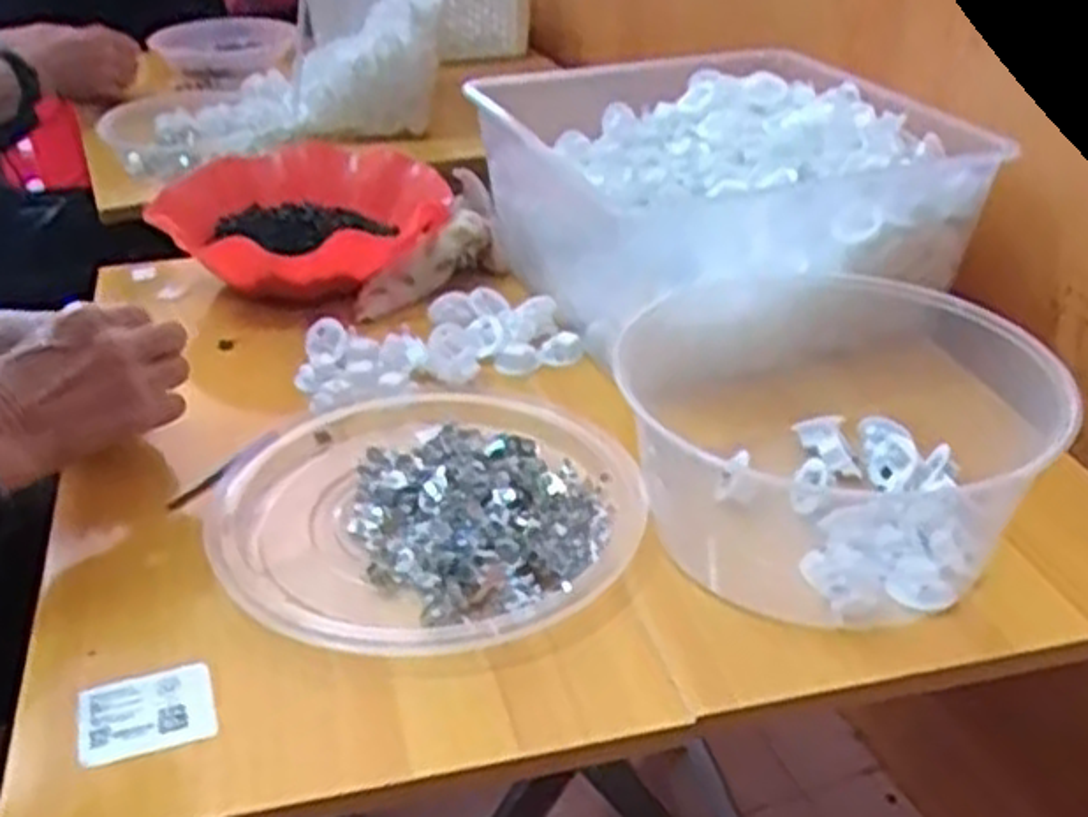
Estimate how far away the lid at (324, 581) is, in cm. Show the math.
Edges: (210, 567), (645, 487)
Real size ≈ 25.6 cm
Apparent size = √((645 - 210)² + (567 - 487)²) = 442 px
Focal length ≈ 1150 px
Depth = focal length · real size / apparent size = 1150 · 25.6 / 442 = 66.6 cm
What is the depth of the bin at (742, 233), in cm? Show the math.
Edges: (502, 254), (1013, 143)
Real size ≈ 40.8 cm
Apparent size = √((1013 - 502)² + (254 - 143)²) = 523 px
Depth = focal length · real size / apparent size = 1150 · 40.8 / 523 = 89.7 cm
